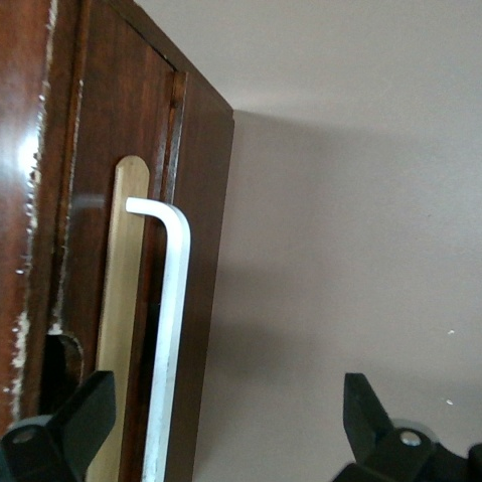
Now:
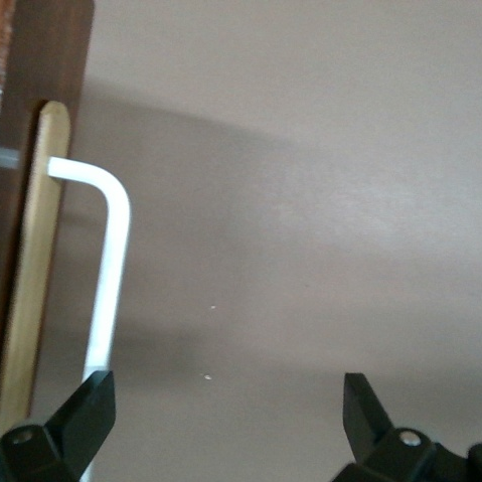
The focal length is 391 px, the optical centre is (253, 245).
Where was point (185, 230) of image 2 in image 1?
[420, 256]
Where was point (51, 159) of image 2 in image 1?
moved
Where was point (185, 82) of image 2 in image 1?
[412, 113]
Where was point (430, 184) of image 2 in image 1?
out of view
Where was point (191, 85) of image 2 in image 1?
[418, 115]
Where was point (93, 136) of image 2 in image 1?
[328, 176]
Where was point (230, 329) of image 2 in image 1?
[472, 354]
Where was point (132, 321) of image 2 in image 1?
[371, 343]
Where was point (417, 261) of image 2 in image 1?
out of view
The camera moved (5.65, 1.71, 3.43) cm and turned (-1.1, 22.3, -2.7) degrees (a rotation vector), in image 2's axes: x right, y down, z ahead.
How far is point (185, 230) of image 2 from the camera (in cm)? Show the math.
Same point in image 1: (420, 256)
Lens distortion: small
Corrected for the turn = (420, 256) rotated by (1.1, -22.3, 2.7) degrees = (258, 252)
Shift in x = 258 − 185 = 73 px
Pixels from centre = 258 − 253 = 5 px
Depth = (focal length × move right − pixels from centre × move ahead) ÷ shift = (391 × 5.65 − 5 × 3.43) ÷ 73 = (2209.15 − 17.15) ÷ 73 = 2192 ÷ 73 = 30.0 cm
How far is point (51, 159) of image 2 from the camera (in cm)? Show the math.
Same point in image 1: it moved, so can't triangulate
Depth ≈ 14.1 cm
